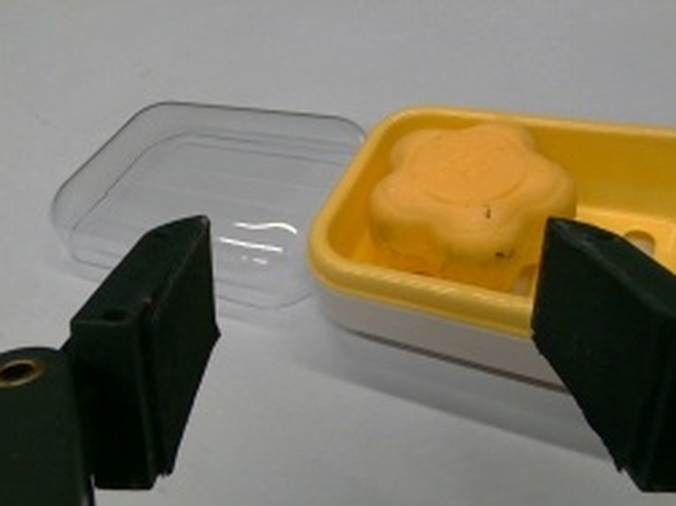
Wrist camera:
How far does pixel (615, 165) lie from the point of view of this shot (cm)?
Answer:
20.4 cm
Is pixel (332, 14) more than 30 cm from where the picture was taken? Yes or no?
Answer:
yes
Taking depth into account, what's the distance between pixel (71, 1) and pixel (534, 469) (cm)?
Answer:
51.4 cm
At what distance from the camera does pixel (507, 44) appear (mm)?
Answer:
319 mm
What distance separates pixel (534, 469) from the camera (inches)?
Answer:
6.4 in
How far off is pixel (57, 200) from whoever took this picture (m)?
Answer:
0.288 m
